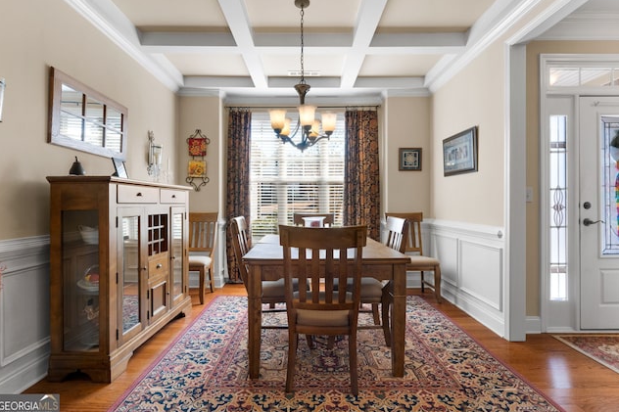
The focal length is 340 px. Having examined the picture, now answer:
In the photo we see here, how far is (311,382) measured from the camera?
2.18 metres

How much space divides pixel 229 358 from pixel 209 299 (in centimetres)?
173

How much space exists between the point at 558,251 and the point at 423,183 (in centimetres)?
205

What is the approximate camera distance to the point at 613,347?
2701 mm

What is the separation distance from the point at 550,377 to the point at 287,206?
370 cm

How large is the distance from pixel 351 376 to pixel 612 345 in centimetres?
229

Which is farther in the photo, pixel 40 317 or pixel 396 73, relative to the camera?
pixel 396 73

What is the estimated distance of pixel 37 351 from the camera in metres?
2.20

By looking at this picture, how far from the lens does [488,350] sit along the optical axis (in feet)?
8.73

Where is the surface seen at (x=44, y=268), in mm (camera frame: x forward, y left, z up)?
(2276, 1752, -414)

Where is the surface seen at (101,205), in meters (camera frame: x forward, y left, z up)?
(2.18, 1.32, 0.01)

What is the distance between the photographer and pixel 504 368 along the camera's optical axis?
2.37 meters

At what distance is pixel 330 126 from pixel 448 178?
1928 mm

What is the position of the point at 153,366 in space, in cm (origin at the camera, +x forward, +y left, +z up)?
(241, 109, -112)

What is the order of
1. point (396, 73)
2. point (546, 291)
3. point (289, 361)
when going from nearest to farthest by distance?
point (289, 361), point (546, 291), point (396, 73)

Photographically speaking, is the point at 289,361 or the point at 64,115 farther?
the point at 64,115

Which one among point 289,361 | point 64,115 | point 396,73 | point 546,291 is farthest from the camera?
point 396,73

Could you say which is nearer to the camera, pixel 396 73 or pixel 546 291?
pixel 546 291

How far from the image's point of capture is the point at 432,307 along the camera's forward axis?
12.4ft

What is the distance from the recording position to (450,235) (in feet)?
13.5

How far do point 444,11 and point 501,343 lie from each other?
291 cm

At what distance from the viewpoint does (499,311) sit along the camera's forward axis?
3029 millimetres

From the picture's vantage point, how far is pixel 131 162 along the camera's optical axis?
353cm
